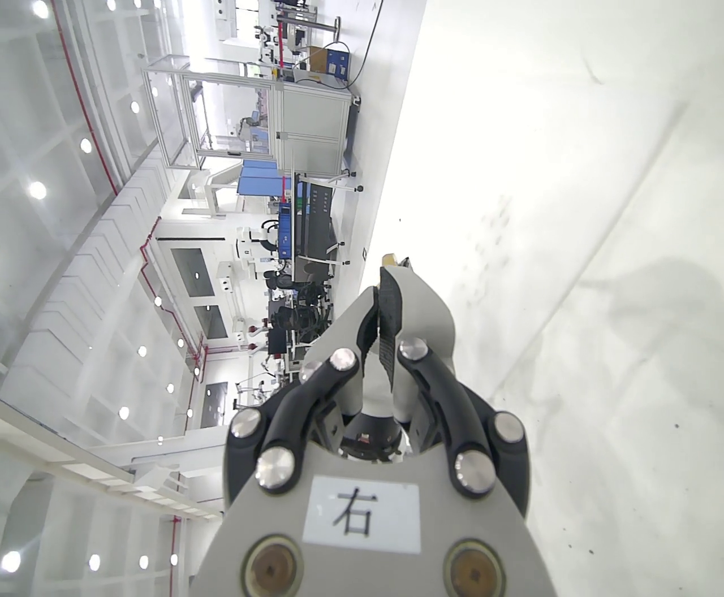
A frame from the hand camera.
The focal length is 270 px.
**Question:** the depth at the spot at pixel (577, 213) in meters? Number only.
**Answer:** 0.2

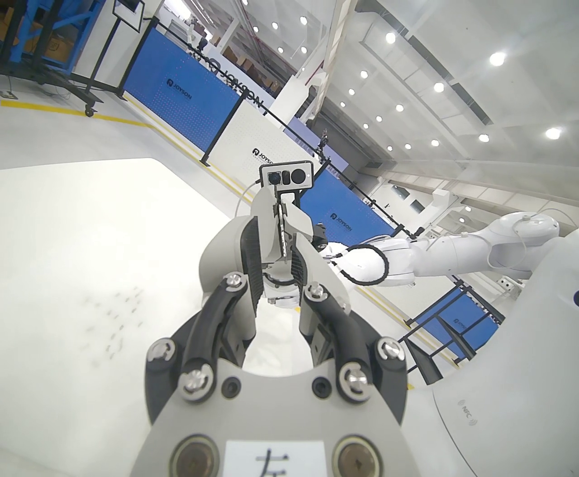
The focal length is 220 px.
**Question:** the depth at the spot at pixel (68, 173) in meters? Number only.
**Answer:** 0.4

